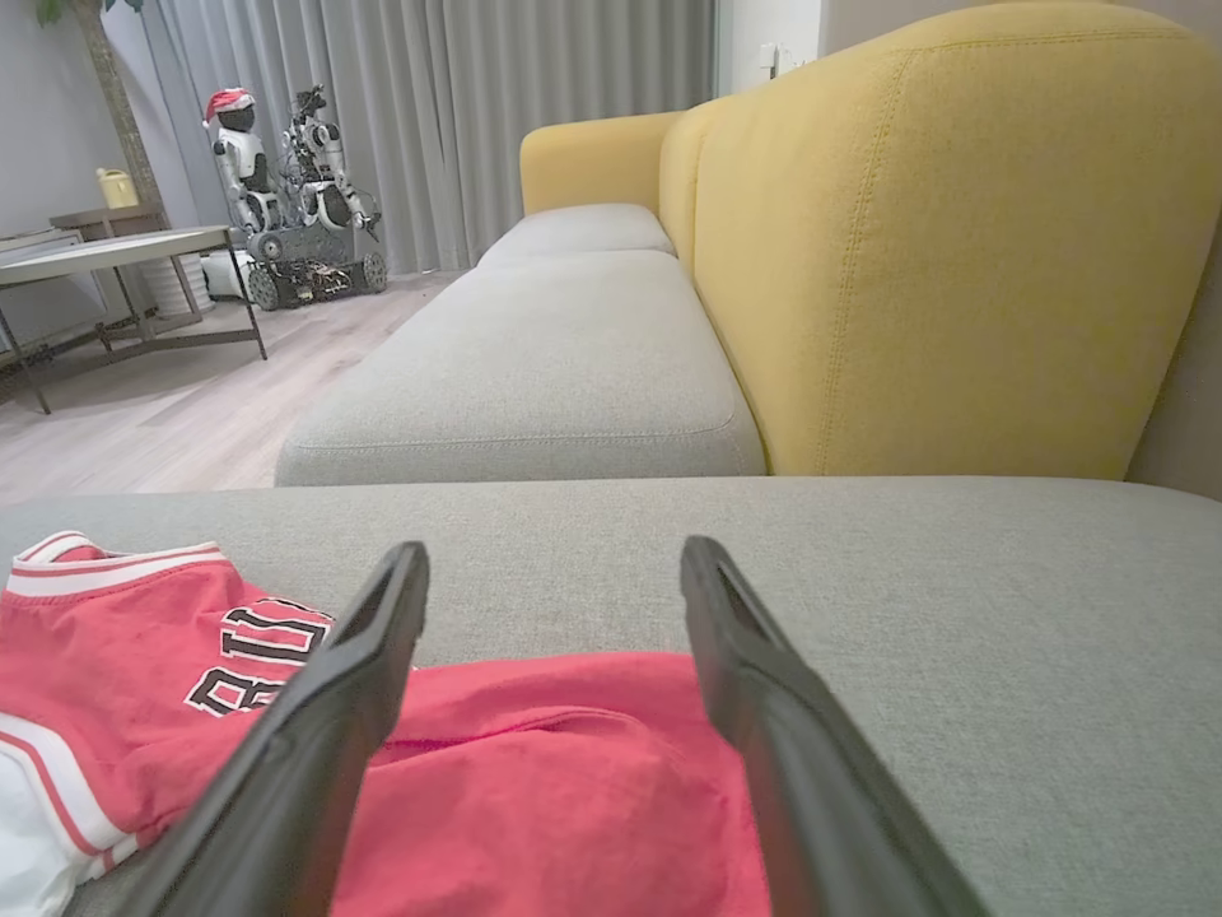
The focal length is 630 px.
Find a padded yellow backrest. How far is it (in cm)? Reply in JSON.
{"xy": [960, 182], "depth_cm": 46.1}
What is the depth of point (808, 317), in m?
0.572
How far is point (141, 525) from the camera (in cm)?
49.4
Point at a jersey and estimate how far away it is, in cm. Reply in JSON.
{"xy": [152, 647], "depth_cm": 29.2}
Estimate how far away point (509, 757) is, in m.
0.210
